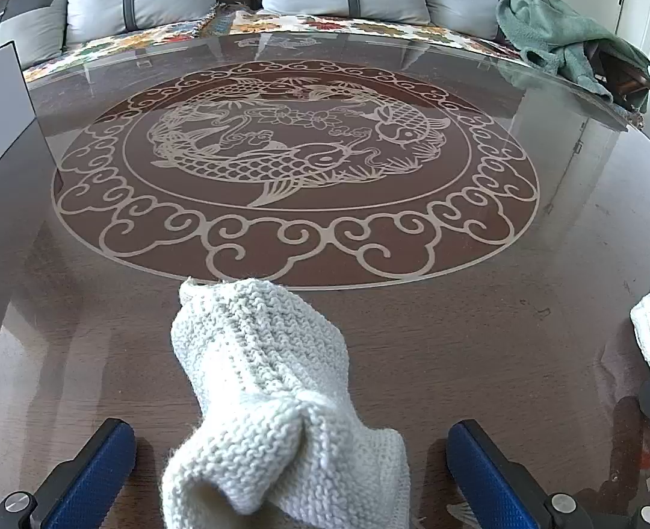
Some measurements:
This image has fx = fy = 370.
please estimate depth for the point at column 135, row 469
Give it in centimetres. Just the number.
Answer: 9.5
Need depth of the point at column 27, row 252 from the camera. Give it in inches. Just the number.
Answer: 6.2
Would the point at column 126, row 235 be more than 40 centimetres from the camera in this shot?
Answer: no
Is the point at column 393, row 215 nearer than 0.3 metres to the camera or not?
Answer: yes
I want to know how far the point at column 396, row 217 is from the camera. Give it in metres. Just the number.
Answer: 0.189
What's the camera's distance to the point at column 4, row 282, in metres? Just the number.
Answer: 0.143
